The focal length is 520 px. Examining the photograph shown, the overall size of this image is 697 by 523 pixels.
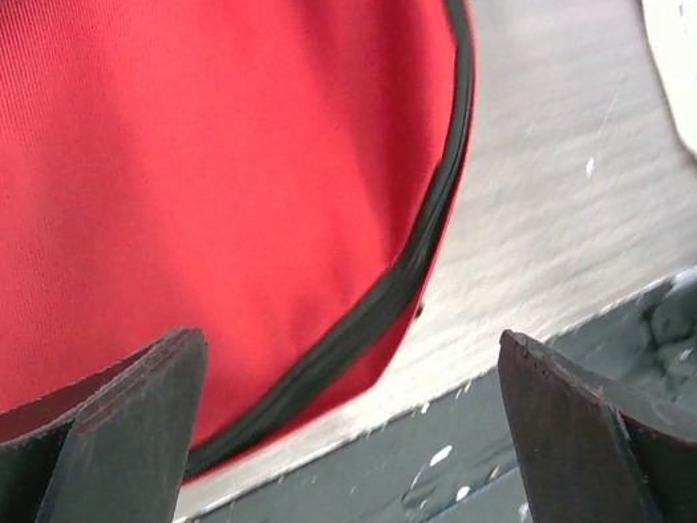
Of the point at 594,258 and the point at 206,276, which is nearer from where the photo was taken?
the point at 206,276

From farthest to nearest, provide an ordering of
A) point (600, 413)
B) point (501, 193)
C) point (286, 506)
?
point (501, 193), point (286, 506), point (600, 413)

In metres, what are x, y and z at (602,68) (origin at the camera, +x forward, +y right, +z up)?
(0.374, 0.183, 0.139)

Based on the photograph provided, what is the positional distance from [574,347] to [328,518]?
0.19 m

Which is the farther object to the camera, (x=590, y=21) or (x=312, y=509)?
(x=590, y=21)

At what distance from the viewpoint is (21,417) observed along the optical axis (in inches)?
3.39

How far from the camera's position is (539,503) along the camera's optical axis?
11.3cm

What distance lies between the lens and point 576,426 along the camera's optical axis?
94 millimetres

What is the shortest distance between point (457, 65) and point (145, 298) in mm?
161

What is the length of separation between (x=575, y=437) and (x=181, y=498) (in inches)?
8.35

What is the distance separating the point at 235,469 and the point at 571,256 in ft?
0.81

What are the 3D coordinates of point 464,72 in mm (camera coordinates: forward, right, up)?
(207, 46, 74)

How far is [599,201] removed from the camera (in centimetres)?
35.9

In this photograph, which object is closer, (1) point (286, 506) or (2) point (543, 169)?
(1) point (286, 506)

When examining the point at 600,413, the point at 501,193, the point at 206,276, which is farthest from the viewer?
the point at 501,193

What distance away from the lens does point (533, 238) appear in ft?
1.10

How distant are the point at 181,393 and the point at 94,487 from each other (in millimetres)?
42

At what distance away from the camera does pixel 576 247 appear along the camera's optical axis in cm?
34.7

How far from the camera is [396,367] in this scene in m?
0.29

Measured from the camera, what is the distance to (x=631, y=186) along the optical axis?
0.37m

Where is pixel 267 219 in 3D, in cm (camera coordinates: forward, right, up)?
(24.8, -3.8, 2.0)

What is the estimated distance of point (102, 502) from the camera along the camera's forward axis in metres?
0.09

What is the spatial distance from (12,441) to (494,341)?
283mm
